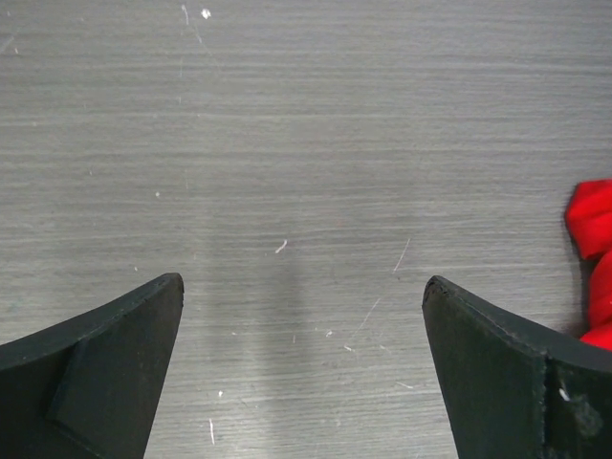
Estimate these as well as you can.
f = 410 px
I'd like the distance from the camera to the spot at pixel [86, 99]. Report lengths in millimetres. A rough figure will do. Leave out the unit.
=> 325
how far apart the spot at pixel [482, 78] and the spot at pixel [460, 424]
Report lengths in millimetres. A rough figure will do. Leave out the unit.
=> 325
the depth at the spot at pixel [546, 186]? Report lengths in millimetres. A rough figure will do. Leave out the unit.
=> 339
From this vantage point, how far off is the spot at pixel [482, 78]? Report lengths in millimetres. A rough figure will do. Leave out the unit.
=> 357
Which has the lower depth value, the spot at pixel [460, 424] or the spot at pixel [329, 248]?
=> spot at pixel [460, 424]
